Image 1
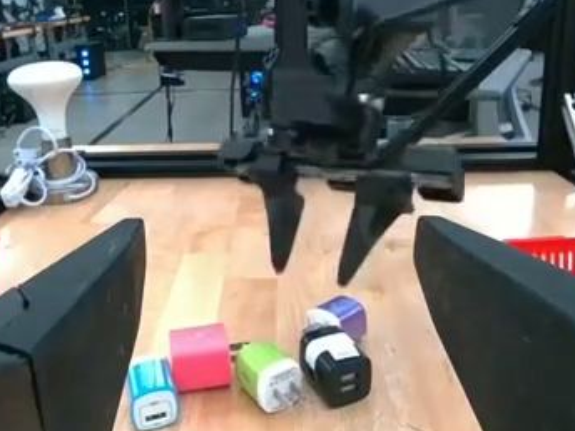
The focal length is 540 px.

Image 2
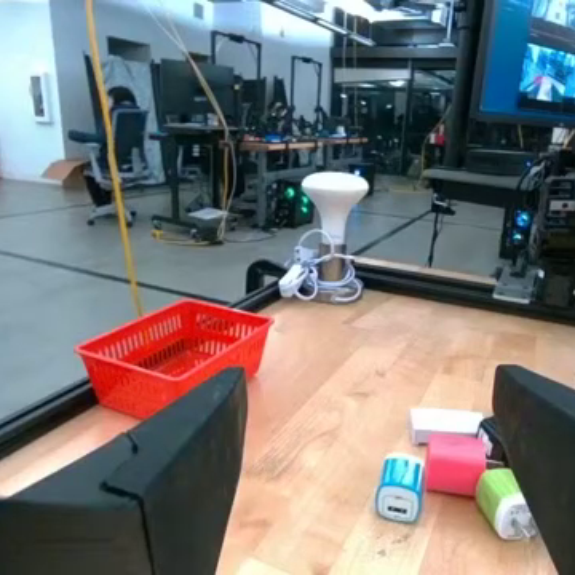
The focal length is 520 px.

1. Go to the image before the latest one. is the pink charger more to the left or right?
left
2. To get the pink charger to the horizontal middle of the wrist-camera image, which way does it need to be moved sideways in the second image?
left
